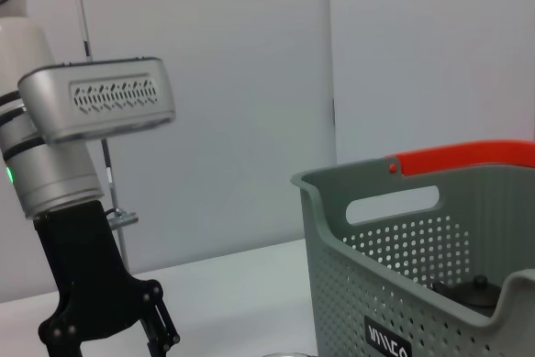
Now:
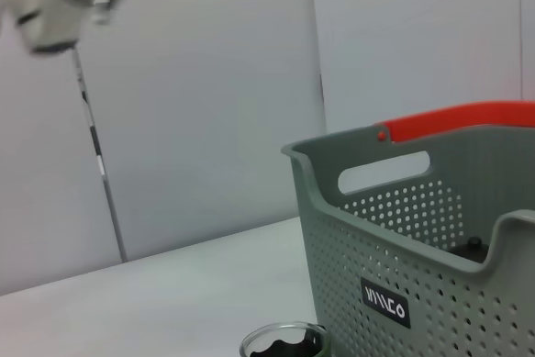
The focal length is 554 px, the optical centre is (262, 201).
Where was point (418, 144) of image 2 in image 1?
[429, 179]
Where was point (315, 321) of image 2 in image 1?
[315, 353]
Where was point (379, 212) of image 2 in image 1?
[386, 244]
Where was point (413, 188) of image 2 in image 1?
[421, 222]
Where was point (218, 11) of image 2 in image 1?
[235, 31]
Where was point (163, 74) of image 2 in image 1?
[177, 91]
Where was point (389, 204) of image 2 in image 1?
[396, 237]
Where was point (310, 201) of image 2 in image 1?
[317, 233]
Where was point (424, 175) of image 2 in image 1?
[432, 210]
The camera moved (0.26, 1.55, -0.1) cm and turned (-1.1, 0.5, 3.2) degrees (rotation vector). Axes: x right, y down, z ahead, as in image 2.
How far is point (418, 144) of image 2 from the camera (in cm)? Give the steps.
Match in image 1: (429, 179)
Lens distortion: small
Corrected for the turn = (429, 179) rotated by (1.1, -0.5, -3.2) degrees = (422, 159)
Shift in y = 159 − 144 = 15 px
Pixels from centre = 159 − 201 = -42 px
Depth = (focal length × move down − pixels from centre × move ahead) / shift = (554 × 1.55 − (-42) × (-0.1)) / 15 = (858.7 − 4.2) / 15 = 854.5 / 15 = 57.0 cm
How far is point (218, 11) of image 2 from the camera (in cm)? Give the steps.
Match in image 1: (235, 31)
Lens distortion: small
Corrected for the turn = (235, 31) rotated by (1.1, -0.5, -3.2) degrees = (220, 21)
Shift in y = 21 − 11 = 10 px
Pixels from centre = 21 − 201 = -180 px
Depth = (focal length × move down − pixels from centre × move ahead) / shift = (554 × 1.55 − (-180) × (-0.1)) / 10 = (858.7 − 18) / 10 = 840.7 / 10 = 84.1 cm
